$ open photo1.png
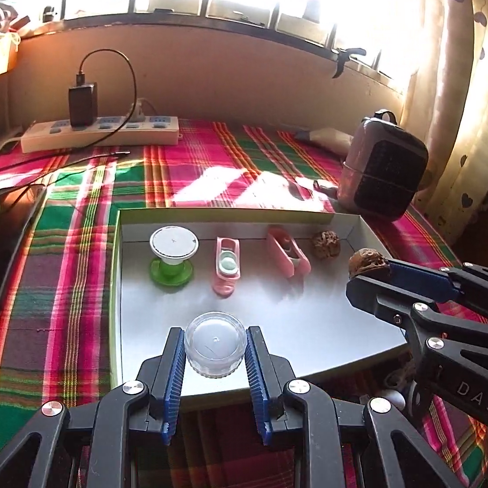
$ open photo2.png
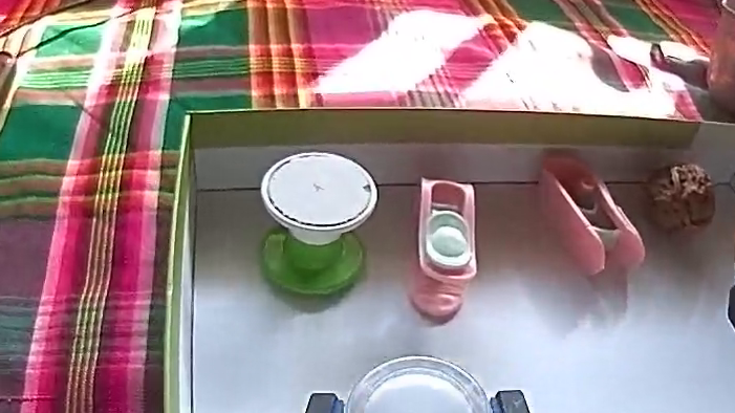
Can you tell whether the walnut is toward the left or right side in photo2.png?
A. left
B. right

B

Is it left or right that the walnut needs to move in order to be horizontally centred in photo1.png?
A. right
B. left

B

